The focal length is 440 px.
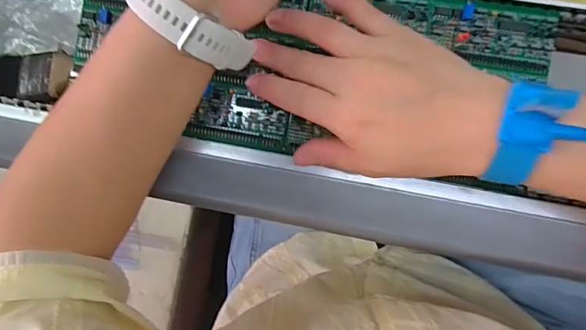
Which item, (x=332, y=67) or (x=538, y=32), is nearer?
(x=332, y=67)

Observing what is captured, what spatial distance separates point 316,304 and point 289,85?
0.18 meters

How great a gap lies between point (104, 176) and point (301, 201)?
0.14 metres

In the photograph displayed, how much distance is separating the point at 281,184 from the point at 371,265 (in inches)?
6.69

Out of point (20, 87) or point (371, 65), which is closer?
point (371, 65)

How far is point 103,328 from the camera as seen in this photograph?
237 millimetres

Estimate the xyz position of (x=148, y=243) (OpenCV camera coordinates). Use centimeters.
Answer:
(-18.5, 9.9, 54.8)

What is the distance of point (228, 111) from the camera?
12.61 inches

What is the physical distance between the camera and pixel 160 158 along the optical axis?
0.863 feet

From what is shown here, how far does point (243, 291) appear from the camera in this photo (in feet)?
1.58

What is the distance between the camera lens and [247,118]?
0.32m

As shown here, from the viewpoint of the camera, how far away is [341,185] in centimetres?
31.4

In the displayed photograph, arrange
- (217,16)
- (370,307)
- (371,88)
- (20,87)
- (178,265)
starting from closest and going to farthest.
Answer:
(217,16), (371,88), (370,307), (20,87), (178,265)

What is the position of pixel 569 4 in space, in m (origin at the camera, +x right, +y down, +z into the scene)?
(0.183, -0.109, 0.318)

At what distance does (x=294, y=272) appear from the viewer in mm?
473

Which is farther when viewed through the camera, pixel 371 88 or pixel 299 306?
pixel 299 306

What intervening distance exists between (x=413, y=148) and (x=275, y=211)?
0.11 m

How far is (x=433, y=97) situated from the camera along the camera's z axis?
0.25m

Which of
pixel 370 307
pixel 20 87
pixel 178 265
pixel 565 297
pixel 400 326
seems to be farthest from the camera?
pixel 178 265

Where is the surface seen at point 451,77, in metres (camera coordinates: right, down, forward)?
(0.084, -0.048, 0.249)

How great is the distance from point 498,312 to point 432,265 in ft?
0.22

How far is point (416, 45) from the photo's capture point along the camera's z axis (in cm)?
25.5

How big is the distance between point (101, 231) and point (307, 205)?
138 mm
